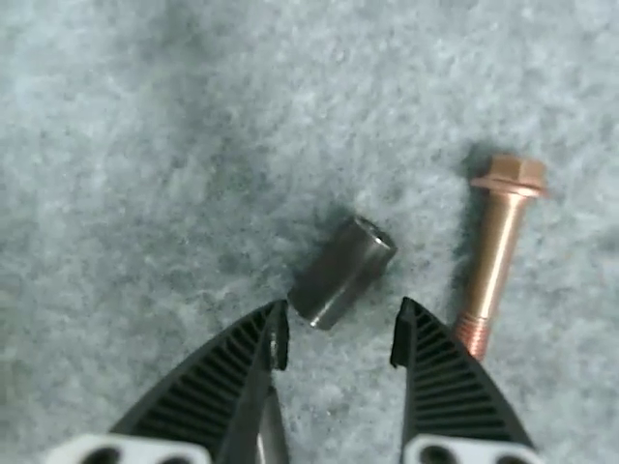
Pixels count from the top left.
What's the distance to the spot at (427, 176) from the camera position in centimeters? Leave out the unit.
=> 13.6
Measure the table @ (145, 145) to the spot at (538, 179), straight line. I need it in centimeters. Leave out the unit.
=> 13.4
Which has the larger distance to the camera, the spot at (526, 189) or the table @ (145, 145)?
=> table @ (145, 145)
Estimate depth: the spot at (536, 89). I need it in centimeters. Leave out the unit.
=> 12.7
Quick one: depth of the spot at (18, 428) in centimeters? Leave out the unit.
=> 19.0
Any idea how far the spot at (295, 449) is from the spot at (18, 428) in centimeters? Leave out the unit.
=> 12.9
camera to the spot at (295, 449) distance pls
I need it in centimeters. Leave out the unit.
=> 15.2
